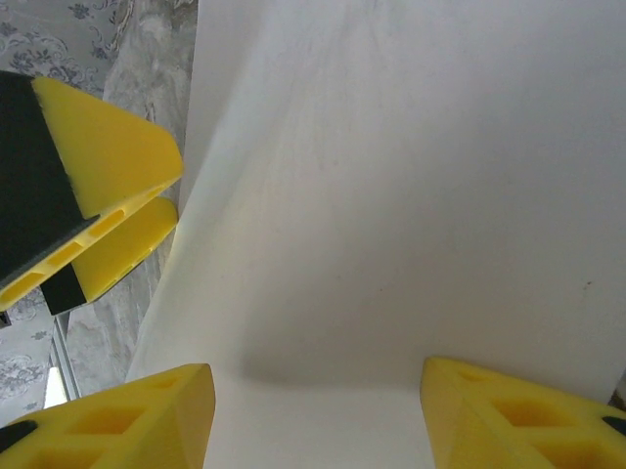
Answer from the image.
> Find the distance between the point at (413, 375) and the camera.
roughly 103 millimeters
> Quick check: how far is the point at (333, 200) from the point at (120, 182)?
roughly 62 millimeters
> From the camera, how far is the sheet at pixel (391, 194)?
roughly 108 millimeters
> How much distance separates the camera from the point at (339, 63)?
roughly 123 millimeters
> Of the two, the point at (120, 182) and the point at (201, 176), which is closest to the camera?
the point at (120, 182)
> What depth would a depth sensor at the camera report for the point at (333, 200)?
roughly 125 millimeters
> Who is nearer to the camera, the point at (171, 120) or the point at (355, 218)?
the point at (355, 218)
